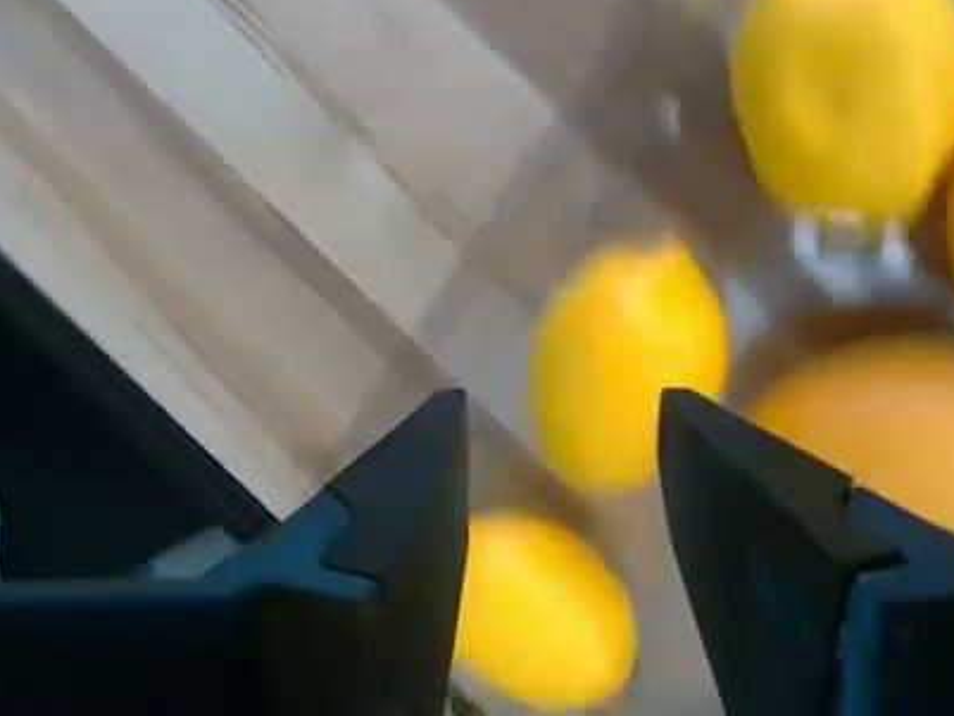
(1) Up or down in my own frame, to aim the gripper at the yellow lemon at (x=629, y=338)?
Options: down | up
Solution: down
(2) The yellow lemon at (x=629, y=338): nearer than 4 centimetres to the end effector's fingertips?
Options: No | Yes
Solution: No
